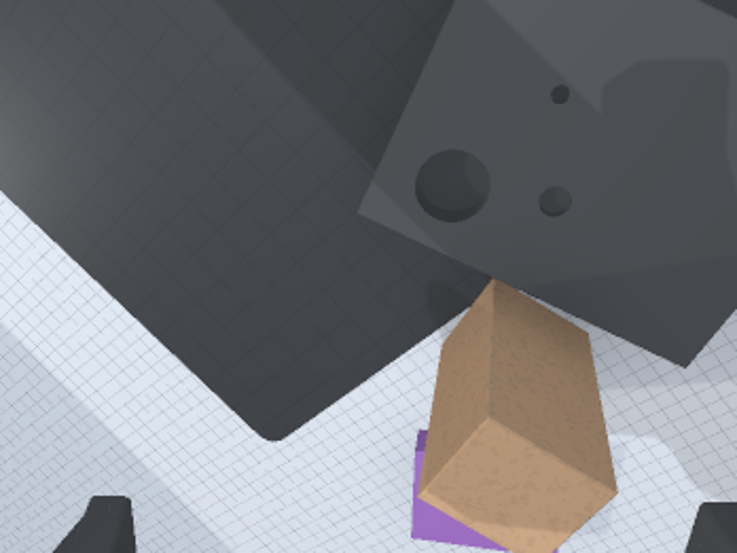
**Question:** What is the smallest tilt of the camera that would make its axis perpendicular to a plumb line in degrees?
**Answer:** 64

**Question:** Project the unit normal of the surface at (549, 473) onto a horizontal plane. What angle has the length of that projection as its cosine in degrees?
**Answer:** 90

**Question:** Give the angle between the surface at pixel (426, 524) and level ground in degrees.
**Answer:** 0

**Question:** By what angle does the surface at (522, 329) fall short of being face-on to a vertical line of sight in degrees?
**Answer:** 90

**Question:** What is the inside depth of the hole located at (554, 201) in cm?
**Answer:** 0.5

